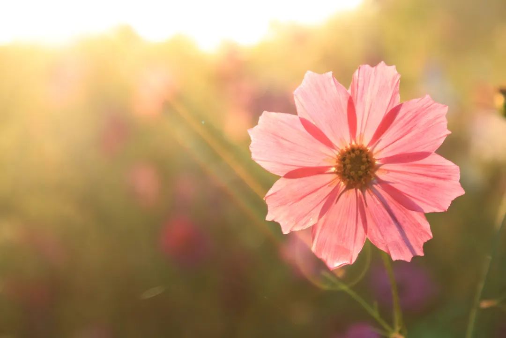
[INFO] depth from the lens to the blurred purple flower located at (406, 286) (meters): 0.640
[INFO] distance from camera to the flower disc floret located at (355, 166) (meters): 0.251
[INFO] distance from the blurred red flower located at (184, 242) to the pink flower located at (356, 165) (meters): 0.460
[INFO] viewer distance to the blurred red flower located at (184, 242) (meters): 0.693
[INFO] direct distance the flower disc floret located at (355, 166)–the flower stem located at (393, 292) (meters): 0.049
